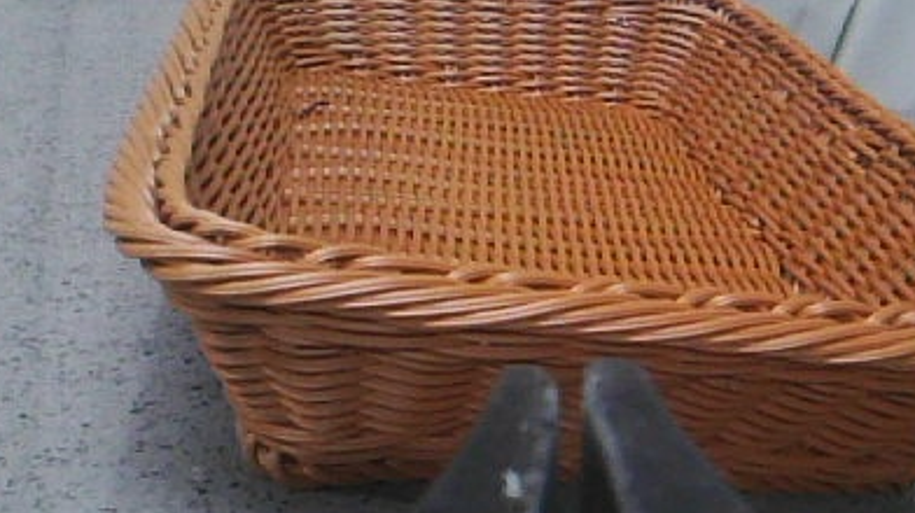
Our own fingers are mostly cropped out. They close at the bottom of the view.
Right now, the brown wicker basket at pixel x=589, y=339 is 11 centimeters from the gripper tips.
